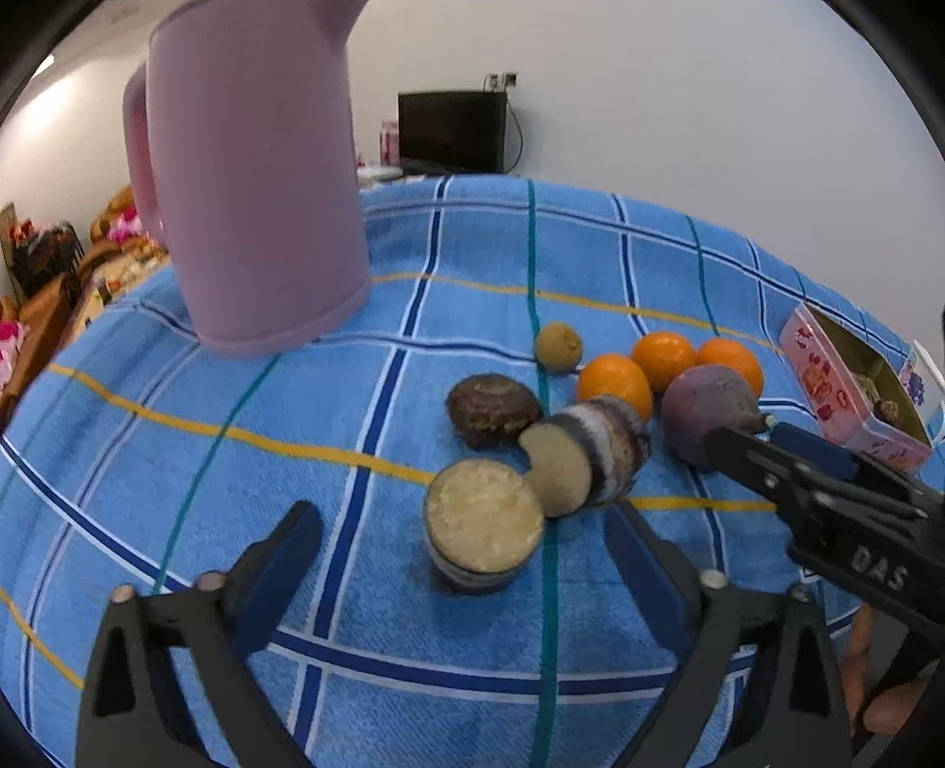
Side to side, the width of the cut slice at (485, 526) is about 1.4 in.
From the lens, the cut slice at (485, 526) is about 3.9 in away.
